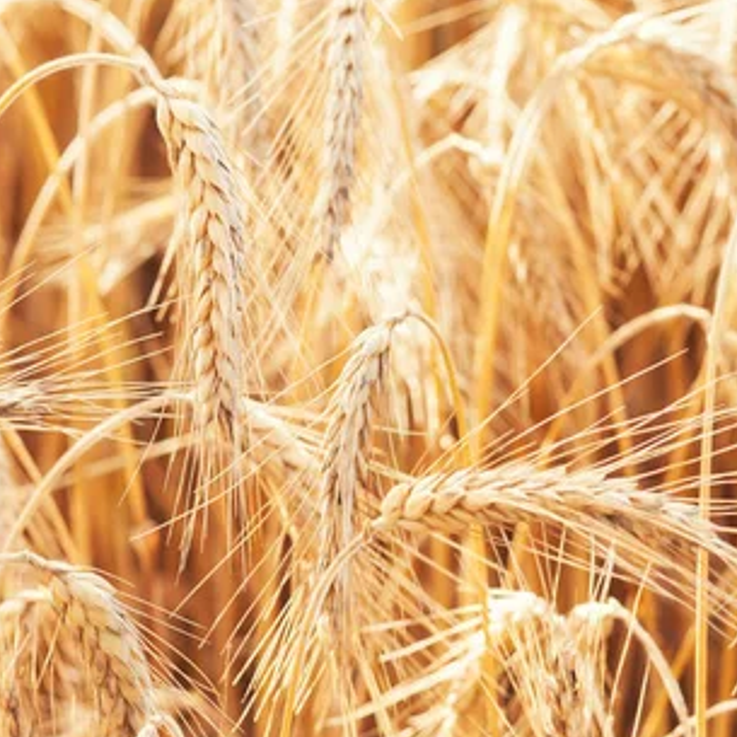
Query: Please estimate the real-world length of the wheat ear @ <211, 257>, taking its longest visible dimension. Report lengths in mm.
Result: 90 mm
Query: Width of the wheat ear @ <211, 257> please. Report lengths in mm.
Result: 14 mm
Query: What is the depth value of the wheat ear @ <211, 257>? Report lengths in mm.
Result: 620 mm
